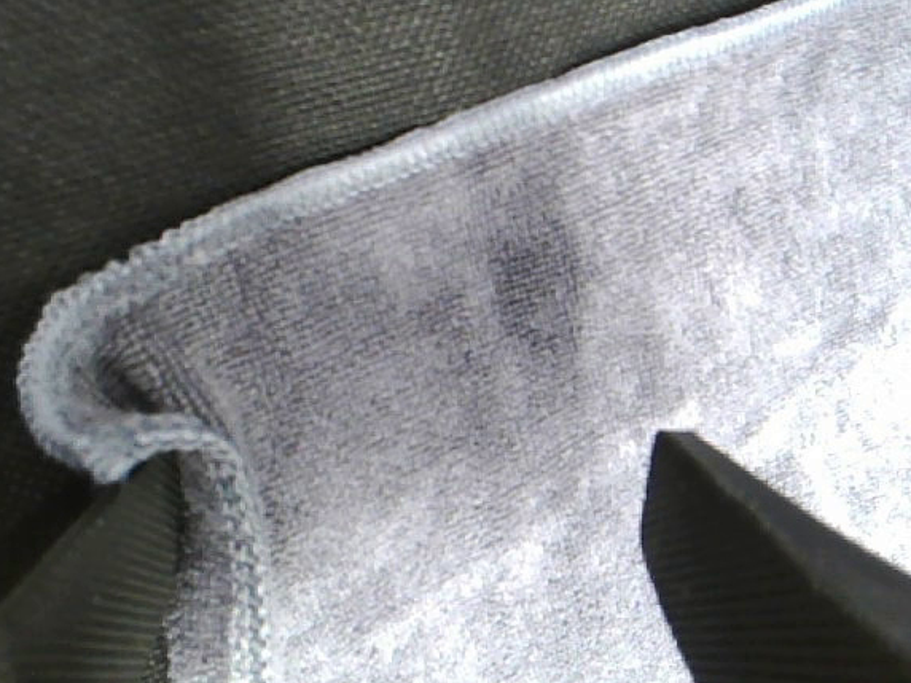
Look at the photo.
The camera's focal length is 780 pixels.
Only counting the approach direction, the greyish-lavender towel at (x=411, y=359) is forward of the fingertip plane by 1.6 cm.
